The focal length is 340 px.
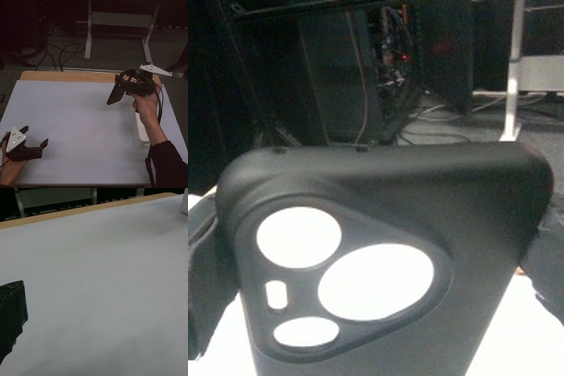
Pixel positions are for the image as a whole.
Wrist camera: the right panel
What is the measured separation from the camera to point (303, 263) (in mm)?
80

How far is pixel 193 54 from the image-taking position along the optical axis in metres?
1.223

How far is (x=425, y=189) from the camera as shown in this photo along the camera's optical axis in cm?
7.8

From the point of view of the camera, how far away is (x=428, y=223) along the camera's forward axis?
81mm

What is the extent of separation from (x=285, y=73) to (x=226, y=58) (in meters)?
0.246

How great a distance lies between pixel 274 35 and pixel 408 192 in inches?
56.72

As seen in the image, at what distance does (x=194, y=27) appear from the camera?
121.1 cm

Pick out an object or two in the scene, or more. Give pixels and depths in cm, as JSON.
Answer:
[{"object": "black phone case", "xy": [384, 266], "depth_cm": 8.4}]

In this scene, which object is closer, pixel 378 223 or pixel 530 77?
pixel 378 223

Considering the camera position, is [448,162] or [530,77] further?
[530,77]

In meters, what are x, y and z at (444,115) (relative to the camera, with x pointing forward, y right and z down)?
(2.001, 0.388, -0.420)

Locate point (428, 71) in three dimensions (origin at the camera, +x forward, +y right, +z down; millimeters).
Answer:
(1955, 293, -661)

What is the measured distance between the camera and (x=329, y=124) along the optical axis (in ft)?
5.403

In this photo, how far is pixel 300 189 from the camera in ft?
0.232

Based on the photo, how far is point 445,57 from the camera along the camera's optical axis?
169.7 cm

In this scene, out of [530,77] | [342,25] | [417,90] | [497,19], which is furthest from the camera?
[417,90]

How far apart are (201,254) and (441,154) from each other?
57mm

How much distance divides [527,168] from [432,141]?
1761 millimetres
